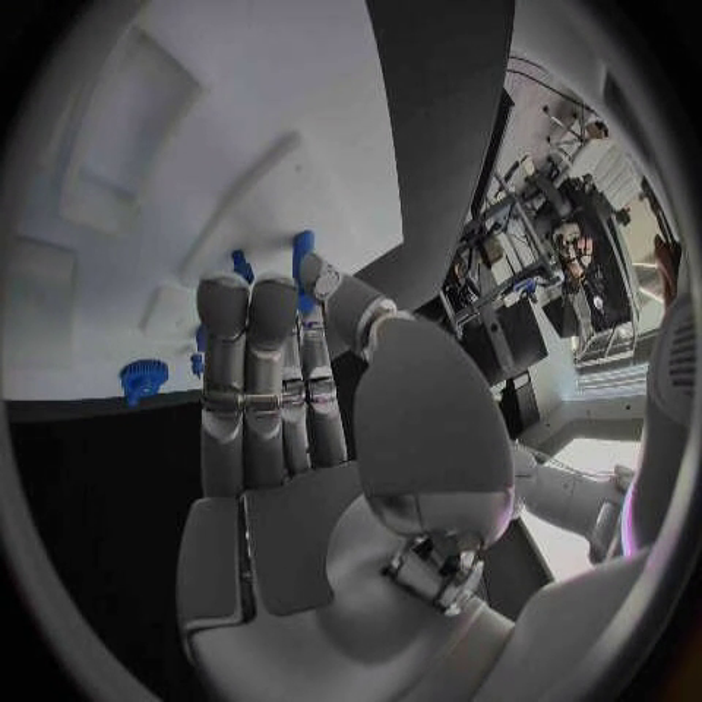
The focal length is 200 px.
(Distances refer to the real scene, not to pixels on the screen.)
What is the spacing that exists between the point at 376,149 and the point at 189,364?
0.922 feet

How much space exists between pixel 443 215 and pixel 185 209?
250 millimetres

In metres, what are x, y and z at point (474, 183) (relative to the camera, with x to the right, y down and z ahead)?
(0.143, -0.148, 0.161)

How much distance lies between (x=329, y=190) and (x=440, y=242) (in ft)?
0.69

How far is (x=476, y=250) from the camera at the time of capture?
3.196 feet

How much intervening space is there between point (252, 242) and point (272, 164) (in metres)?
0.05

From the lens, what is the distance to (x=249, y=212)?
99 mm

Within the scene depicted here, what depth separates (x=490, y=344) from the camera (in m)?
0.94

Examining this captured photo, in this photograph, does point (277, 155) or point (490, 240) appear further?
point (490, 240)

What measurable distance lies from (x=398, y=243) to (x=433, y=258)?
0.386 ft

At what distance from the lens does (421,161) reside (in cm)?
12.3

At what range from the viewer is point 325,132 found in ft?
0.26

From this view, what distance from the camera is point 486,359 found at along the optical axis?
0.96 m

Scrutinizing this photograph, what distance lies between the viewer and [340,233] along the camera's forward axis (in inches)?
6.23

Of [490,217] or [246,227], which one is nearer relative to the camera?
[246,227]

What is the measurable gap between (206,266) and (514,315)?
1275 mm

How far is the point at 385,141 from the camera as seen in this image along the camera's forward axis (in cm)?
9.7

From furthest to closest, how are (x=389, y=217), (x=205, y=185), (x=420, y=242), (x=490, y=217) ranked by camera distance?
(x=490, y=217)
(x=420, y=242)
(x=389, y=217)
(x=205, y=185)

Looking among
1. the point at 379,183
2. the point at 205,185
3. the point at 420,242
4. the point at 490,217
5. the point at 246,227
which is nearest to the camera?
the point at 205,185

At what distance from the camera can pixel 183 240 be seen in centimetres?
8.9

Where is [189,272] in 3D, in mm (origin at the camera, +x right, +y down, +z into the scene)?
(-111, -44, 109)

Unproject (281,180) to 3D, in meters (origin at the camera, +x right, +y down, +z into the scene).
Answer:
(-0.037, -0.078, 0.093)

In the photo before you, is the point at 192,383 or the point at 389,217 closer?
the point at 389,217
